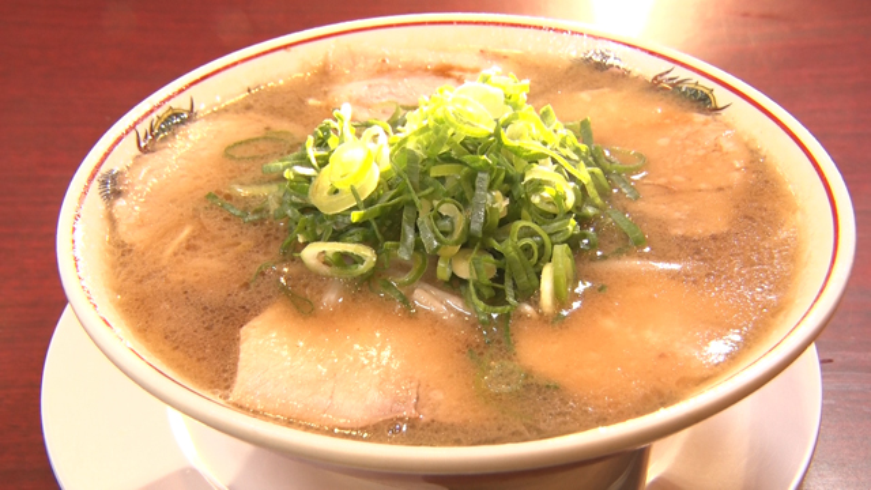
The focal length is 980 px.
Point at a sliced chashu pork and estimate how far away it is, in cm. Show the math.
Pixel: (353, 369)
Opposite edges: (241, 358), (472, 377)
Size in pixels = sqrt((472 - 241)^2 + (377 - 358)^2) = 232 px
Actual size ≈ 5.7 cm
Distance = focal length * actual size / size in pixels = 980 * 5.7 / 232 = 24.1 cm
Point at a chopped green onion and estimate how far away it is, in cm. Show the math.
Pixel: (448, 196)
Opposite edges: (207, 196), (636, 196)
Size in pixels = 636 - 207 = 429 px
Actual size ≈ 11.6 cm
Distance = focal length * actual size / size in pixels = 980 * 11.6 / 429 = 26.5 cm
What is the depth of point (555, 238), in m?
0.26
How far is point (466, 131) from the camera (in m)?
0.27
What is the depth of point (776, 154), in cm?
29.5
